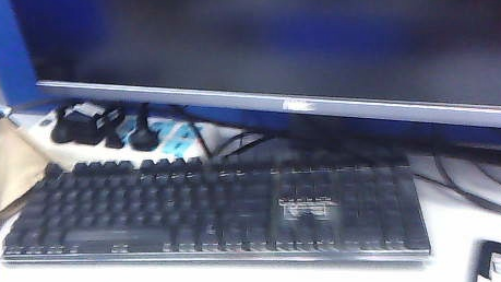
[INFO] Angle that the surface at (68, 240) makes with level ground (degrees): 12 deg
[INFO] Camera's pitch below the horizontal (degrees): 34 deg
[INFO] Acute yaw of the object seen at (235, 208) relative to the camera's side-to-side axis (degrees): 5 deg
